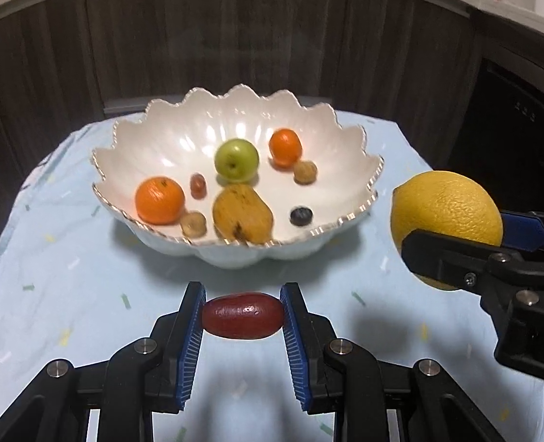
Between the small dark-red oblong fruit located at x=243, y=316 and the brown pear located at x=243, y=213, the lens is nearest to the small dark-red oblong fruit.
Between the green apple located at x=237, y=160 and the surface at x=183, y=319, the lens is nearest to the surface at x=183, y=319.
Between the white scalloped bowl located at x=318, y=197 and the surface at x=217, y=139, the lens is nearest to the white scalloped bowl located at x=318, y=197.
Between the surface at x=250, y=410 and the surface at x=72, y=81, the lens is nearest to the surface at x=250, y=410.
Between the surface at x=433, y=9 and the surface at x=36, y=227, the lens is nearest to the surface at x=36, y=227.
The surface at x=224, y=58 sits 60.1 cm from the camera.
